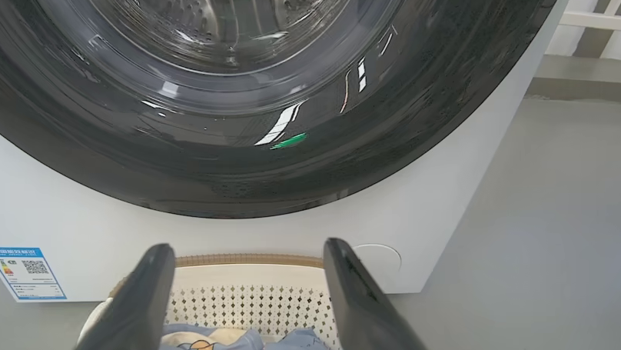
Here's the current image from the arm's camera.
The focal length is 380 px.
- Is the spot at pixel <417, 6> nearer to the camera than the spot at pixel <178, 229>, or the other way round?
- the spot at pixel <417, 6>
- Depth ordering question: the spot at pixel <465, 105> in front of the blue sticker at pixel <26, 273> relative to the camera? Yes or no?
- yes
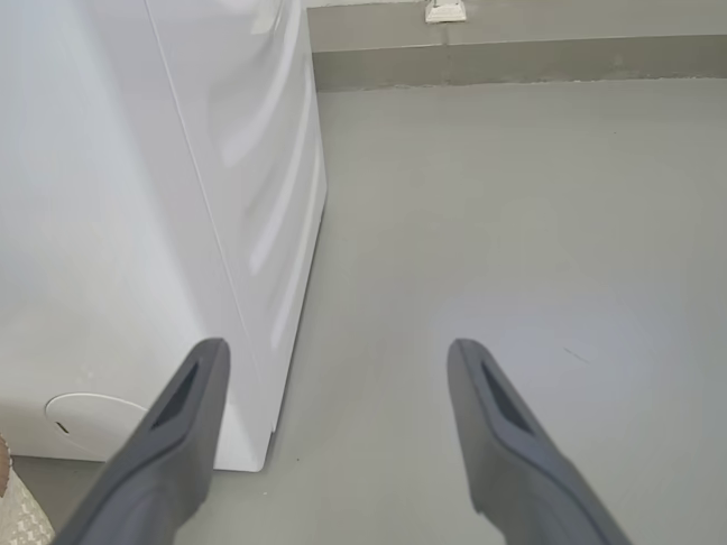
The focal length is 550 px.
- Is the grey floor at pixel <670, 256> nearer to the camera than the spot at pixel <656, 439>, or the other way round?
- the spot at pixel <656, 439>
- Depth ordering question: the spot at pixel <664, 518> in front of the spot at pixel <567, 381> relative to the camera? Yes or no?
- yes
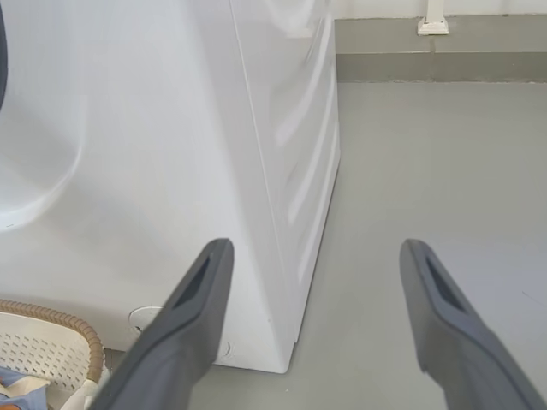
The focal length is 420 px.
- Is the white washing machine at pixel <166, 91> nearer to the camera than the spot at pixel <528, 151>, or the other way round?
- the white washing machine at pixel <166, 91>
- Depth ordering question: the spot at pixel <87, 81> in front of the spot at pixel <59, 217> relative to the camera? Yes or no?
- yes
